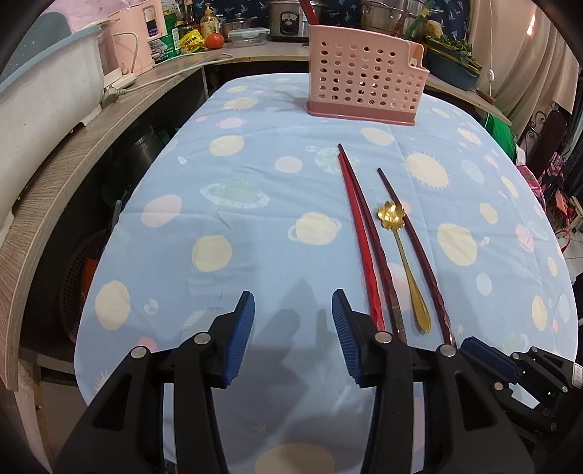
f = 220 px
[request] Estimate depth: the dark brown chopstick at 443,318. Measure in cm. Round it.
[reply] ~14 centimeters
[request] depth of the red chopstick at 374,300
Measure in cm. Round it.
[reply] ~15 centimeters
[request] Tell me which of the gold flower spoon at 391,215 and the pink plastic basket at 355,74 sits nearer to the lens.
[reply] The gold flower spoon
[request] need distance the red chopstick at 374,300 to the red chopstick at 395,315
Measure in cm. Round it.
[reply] ~2 centimeters
